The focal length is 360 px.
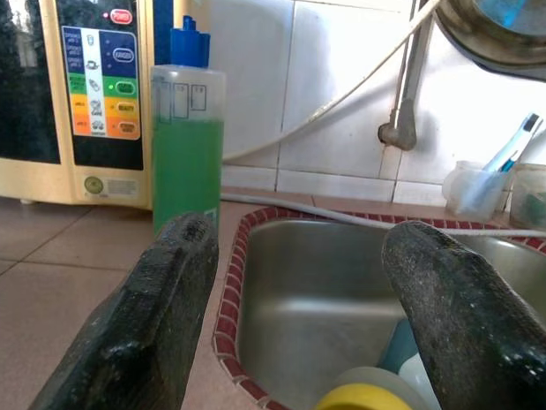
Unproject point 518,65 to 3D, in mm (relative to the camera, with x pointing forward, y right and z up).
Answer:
(468, 327, 186)

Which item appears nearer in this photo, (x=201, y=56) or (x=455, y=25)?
(x=201, y=56)

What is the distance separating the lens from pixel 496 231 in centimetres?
48.6

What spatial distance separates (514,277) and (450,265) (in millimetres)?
505

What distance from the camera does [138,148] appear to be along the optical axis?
354 mm

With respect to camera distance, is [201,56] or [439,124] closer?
[201,56]

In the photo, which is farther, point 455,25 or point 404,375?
point 455,25

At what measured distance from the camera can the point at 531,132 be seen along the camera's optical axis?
1.483ft

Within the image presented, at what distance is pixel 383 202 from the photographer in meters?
0.554

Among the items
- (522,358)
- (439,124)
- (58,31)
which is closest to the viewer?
(522,358)

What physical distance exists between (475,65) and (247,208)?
38.1 cm

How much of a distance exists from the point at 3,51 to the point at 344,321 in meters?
0.493

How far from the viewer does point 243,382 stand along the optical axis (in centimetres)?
20.9

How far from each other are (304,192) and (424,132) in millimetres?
202

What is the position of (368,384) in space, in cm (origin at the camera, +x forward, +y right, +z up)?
(30.0, 8.1, -15.3)

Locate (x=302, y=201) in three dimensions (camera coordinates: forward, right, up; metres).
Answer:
(0.520, 0.043, 0.005)

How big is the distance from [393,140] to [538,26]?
0.207 m

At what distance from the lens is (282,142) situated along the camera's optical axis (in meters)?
0.530

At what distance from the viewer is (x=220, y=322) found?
0.256 meters

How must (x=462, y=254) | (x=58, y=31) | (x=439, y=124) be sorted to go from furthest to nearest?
1. (x=439, y=124)
2. (x=58, y=31)
3. (x=462, y=254)

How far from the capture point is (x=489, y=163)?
1.627 feet

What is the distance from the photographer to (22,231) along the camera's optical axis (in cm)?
35.3

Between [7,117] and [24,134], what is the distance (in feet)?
0.067
